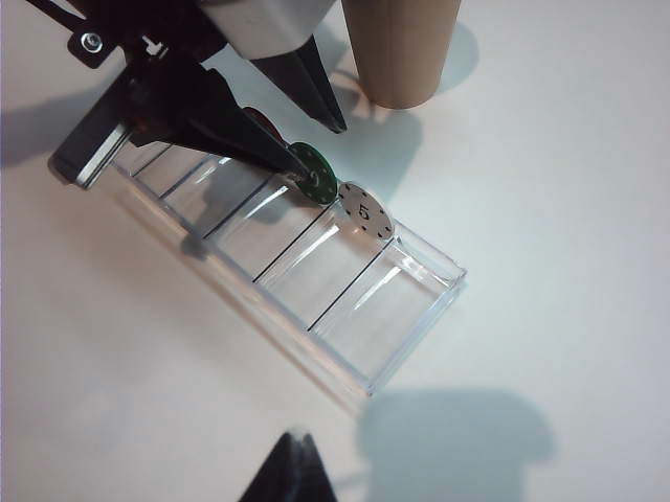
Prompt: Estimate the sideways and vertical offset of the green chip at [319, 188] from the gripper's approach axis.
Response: Left 0.3 in, then down 1.1 in.

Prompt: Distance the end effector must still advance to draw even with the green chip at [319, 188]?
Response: 7.2 in.

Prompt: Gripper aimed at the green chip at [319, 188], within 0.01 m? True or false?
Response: False.

